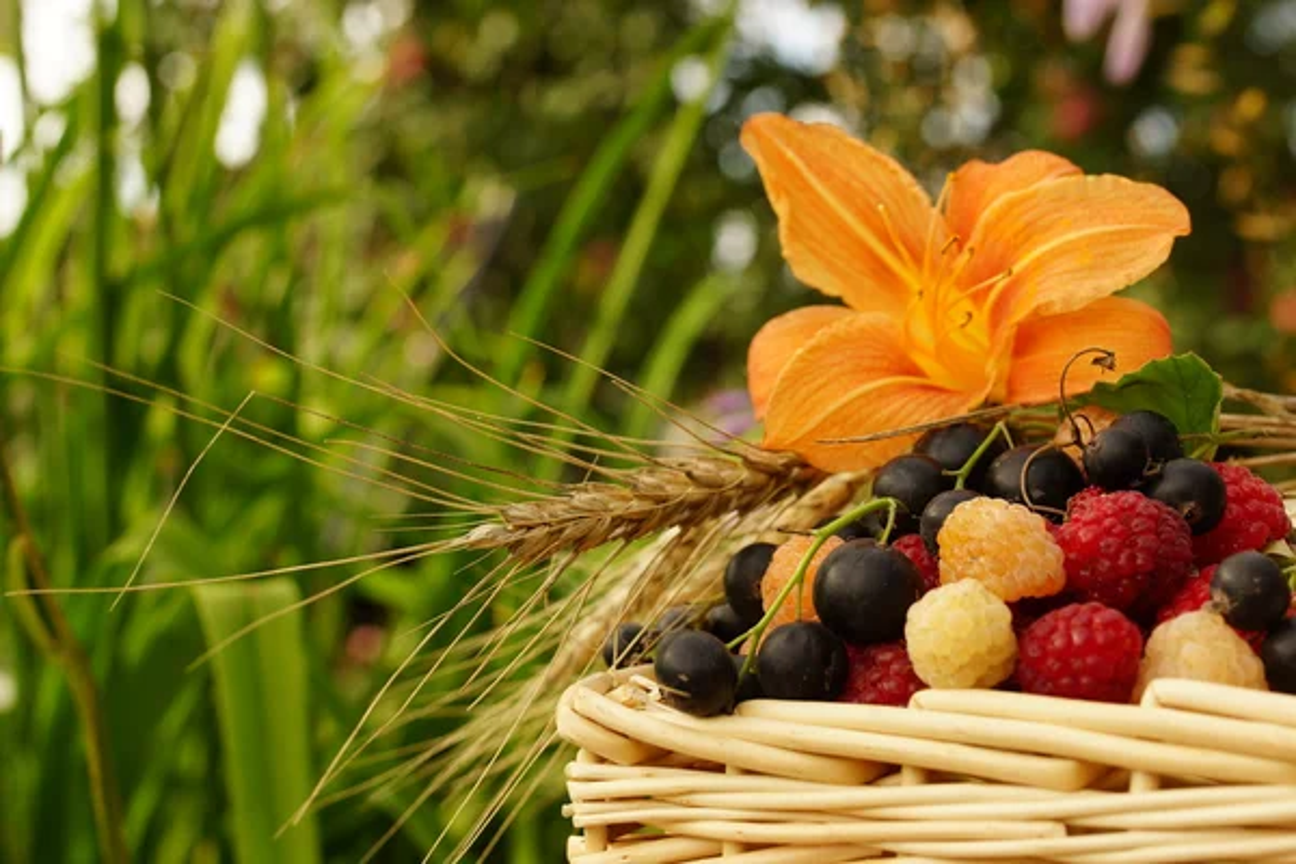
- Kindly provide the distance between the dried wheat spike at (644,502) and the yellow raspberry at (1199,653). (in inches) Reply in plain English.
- The direct distance between the dried wheat spike at (644,502) and the yellow raspberry at (1199,653) works out to 3.8 inches.
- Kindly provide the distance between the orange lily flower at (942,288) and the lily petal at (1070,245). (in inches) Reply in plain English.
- The direct distance between the orange lily flower at (942,288) and the lily petal at (1070,245) works out to 1.1 inches.
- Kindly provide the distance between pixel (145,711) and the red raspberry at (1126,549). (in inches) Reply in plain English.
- The direct distance between pixel (145,711) and the red raspberry at (1126,549) works out to 10.9 inches.
